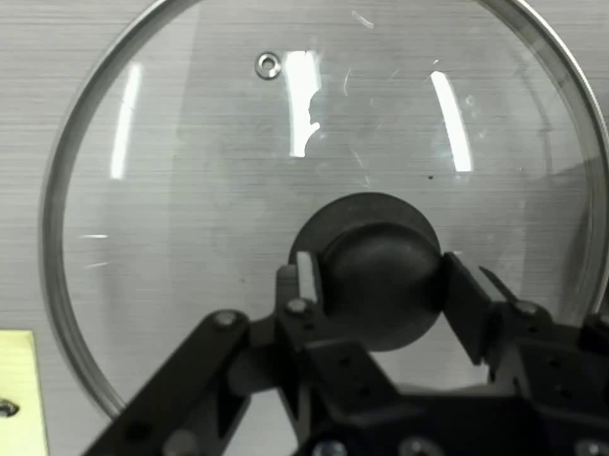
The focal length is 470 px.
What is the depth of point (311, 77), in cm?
30.8
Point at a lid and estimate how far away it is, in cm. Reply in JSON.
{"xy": [266, 106], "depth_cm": 31.3}
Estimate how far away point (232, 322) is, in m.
0.12
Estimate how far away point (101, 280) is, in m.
0.35
